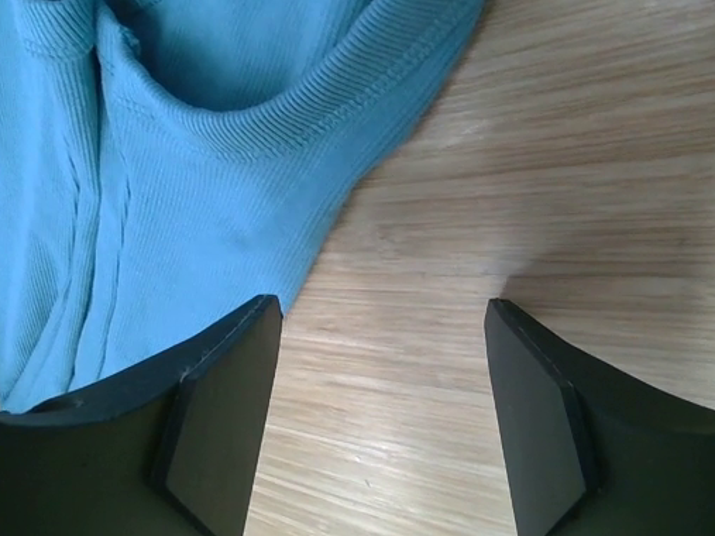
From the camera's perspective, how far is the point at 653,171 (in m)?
0.11

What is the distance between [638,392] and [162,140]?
0.491 ft

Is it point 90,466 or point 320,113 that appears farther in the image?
point 320,113

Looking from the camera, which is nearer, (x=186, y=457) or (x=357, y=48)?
(x=186, y=457)

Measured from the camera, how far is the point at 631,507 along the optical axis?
6.1 cm

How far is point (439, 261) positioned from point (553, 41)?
6.6 cm

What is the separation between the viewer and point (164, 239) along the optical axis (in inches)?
8.17

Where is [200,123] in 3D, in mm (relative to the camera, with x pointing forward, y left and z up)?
(146, 41, 38)

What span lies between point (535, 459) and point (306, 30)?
110mm

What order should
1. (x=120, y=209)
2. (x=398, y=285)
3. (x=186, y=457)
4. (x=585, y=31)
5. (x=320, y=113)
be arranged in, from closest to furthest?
1. (x=186, y=457)
2. (x=585, y=31)
3. (x=320, y=113)
4. (x=398, y=285)
5. (x=120, y=209)

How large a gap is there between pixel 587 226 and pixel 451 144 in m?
0.04

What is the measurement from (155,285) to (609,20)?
187 mm

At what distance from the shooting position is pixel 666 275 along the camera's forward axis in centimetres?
12.0

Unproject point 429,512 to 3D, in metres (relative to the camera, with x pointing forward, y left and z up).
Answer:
(0.211, -0.027, -0.092)

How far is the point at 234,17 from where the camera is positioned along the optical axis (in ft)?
0.49

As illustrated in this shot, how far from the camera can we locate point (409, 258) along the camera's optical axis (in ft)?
0.53

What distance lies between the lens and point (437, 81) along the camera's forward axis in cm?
12.6

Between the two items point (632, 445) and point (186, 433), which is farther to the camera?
point (186, 433)

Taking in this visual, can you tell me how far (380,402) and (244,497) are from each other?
8.5cm

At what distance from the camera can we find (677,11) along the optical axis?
0.317ft

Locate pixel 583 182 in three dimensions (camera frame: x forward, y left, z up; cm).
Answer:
(12.1, -5.1, 1.9)

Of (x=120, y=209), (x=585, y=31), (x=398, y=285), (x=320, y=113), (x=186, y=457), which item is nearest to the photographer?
(x=186, y=457)

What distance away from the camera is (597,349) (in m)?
0.14
